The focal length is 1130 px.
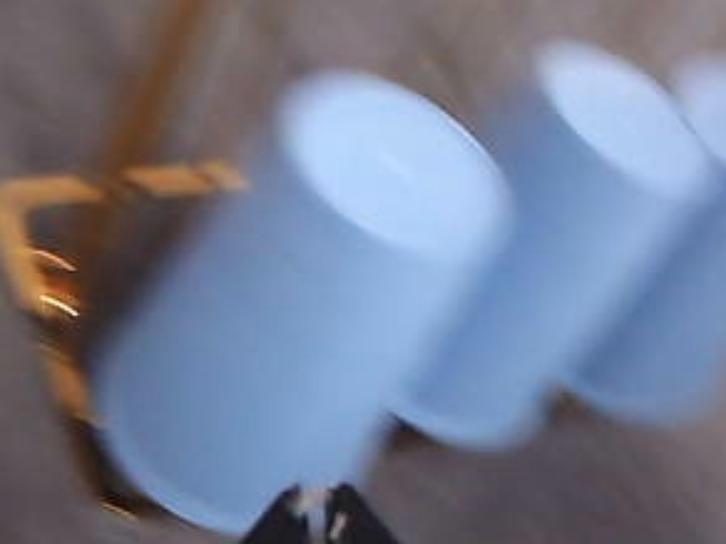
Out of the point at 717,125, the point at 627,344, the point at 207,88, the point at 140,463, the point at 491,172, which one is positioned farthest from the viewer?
the point at 207,88

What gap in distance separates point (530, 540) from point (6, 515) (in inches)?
7.26

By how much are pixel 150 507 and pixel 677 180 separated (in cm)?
18.7

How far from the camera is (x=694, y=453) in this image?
47.4 centimetres

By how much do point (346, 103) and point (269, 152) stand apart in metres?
0.024

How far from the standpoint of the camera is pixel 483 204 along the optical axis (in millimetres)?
264

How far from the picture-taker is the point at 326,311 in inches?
10.13

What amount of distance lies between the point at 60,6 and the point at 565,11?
30.4cm

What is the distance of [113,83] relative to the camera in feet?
1.521

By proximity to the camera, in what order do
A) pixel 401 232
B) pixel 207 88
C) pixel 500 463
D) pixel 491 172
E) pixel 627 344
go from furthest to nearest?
pixel 207 88 → pixel 500 463 → pixel 627 344 → pixel 491 172 → pixel 401 232

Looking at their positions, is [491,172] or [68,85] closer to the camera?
[491,172]

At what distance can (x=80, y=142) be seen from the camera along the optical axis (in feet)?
1.429

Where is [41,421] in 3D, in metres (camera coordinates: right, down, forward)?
(-0.102, 0.047, 0.356)

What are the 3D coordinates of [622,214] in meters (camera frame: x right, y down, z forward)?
(0.070, -0.016, 0.310)

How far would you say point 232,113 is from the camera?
0.481 meters

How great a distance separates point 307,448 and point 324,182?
74 millimetres

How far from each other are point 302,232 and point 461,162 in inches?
1.78

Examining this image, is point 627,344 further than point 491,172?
Yes

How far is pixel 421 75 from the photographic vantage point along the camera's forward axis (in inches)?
21.90

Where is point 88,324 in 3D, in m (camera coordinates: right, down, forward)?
(-0.093, 0.018, 0.380)

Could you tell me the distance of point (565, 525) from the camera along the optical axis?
16.57 inches

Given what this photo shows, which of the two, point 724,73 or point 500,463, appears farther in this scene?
point 500,463

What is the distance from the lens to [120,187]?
0.312 meters
